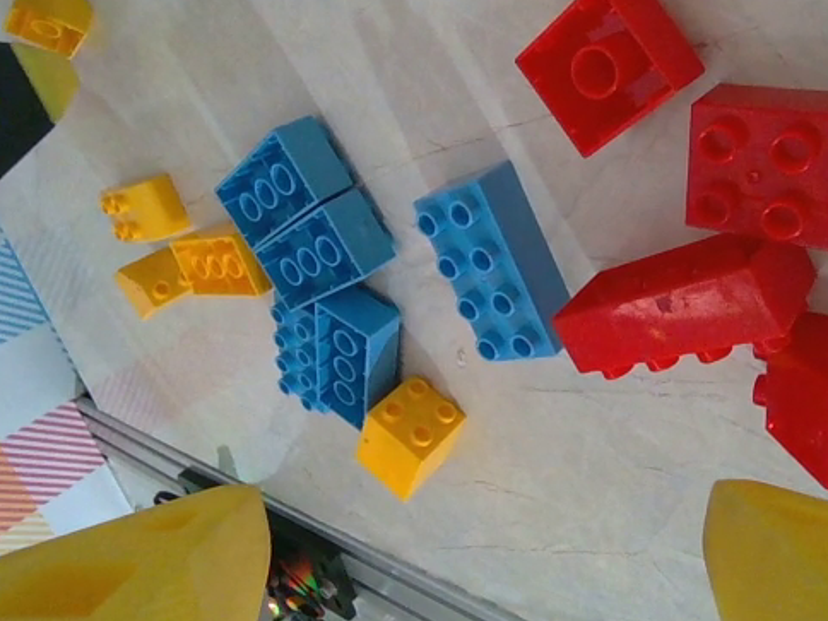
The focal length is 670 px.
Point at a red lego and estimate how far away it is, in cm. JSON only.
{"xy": [611, 57], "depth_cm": 15.8}
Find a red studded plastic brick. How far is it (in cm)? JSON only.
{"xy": [813, 168], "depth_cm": 14.4}
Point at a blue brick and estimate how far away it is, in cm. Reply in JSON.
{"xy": [478, 223], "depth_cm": 21.3}
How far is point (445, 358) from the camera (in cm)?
28.7
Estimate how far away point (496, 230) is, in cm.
21.0
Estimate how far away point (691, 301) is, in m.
0.166
